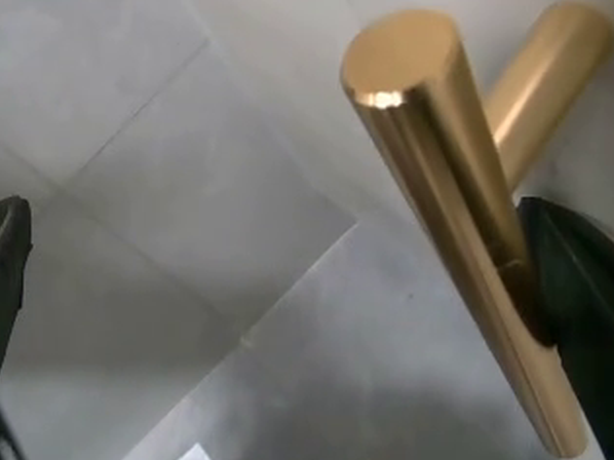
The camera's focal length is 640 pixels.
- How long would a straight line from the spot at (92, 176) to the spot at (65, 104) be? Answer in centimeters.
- Roughly 8.5 cm in a straight line.
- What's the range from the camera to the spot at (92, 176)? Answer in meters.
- Approximately 0.623 m.
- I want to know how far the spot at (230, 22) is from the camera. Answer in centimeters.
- Estimated at 51.7 cm.
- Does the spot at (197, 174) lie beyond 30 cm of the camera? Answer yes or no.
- yes
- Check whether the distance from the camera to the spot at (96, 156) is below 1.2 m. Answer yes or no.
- yes
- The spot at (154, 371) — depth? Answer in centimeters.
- It's about 83.9 cm away.
